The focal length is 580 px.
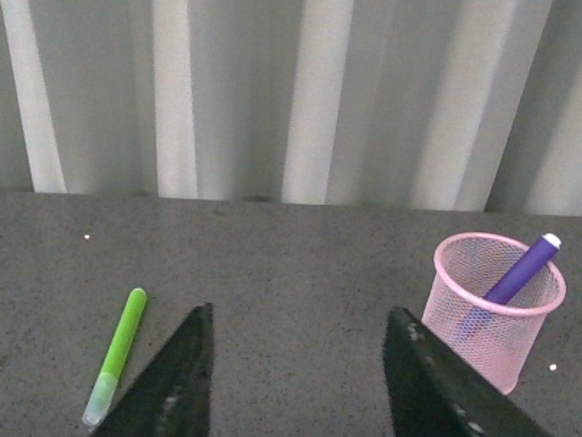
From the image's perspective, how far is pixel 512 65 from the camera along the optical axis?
0.595m

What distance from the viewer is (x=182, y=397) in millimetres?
74

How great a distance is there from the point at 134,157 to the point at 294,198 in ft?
0.651

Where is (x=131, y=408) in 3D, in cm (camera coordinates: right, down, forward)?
(-2.0, 2.4, 7.1)

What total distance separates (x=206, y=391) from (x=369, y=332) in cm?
41.9

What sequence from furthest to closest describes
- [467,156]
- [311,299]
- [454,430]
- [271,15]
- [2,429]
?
[467,156] → [271,15] → [311,299] → [2,429] → [454,430]

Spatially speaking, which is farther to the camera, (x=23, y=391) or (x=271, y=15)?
(x=271, y=15)

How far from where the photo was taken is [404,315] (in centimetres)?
9.9

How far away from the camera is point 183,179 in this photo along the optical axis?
0.647 meters

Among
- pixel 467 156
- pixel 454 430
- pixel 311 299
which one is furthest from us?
pixel 467 156

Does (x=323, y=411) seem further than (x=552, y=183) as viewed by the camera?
No

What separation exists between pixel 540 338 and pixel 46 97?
0.518 m

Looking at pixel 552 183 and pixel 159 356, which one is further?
pixel 552 183

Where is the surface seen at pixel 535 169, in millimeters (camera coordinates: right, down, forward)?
(291, -59, 714)

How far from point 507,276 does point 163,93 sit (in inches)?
14.73

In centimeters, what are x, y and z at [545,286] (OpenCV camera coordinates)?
(18.4, 4.9, 43.5)

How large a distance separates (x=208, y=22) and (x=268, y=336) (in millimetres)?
299

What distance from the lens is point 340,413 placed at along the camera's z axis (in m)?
0.424

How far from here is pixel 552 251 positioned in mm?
429

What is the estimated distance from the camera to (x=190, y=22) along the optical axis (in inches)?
21.00

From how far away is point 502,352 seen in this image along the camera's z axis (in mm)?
420

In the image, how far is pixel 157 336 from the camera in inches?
18.40

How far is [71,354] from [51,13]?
12.62 inches
